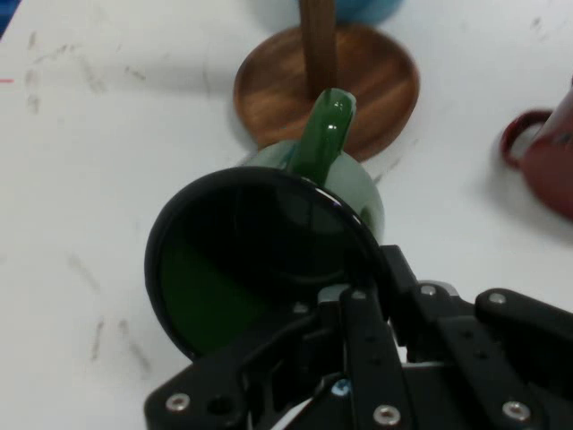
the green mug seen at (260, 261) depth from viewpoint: 24.9 cm
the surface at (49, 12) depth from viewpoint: 52.2 cm
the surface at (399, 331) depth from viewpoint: 16.3 cm
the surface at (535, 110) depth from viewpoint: 39.9 cm
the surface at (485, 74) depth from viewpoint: 43.9 cm
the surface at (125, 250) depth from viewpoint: 37.3 cm
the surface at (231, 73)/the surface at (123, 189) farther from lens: the surface at (231, 73)
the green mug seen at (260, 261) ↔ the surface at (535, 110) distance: 26.3 cm
